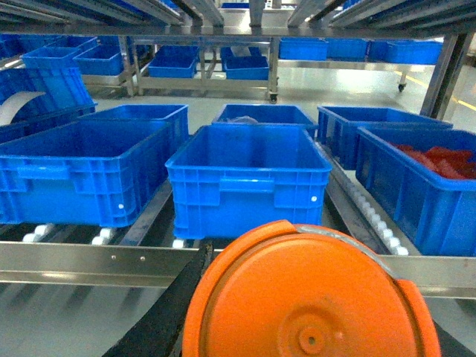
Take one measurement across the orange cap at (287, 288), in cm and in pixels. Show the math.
Real size ≈ 4.9 cm
Edge pixels: (196, 288), (418, 288)
Apparent size = 418 - 196 = 222 px
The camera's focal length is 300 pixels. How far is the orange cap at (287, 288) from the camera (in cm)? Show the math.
Distance = focal length * real size / apparent size = 300 * 4.9 / 222 = 6.6 cm
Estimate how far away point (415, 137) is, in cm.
98.0
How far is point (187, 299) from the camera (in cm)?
7.0
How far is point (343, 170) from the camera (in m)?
1.071
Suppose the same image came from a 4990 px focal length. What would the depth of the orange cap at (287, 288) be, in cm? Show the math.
Distance = focal length * real size / apparent size = 4990 * 4.9 / 222 = 110.1 cm
